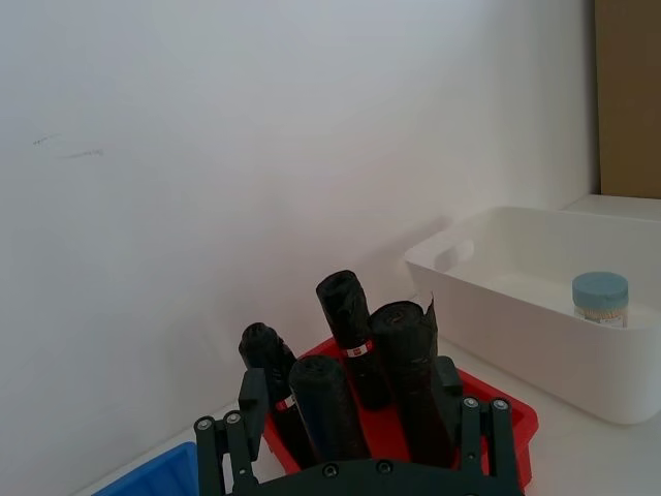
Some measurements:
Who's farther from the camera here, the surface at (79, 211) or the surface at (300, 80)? surface at (300, 80)
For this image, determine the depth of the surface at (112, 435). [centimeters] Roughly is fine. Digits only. 48
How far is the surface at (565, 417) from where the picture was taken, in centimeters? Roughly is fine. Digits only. 38
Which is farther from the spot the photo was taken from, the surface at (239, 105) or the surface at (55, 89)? surface at (239, 105)
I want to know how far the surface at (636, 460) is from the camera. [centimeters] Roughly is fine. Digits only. 32
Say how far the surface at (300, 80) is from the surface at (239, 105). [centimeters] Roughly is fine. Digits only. 9
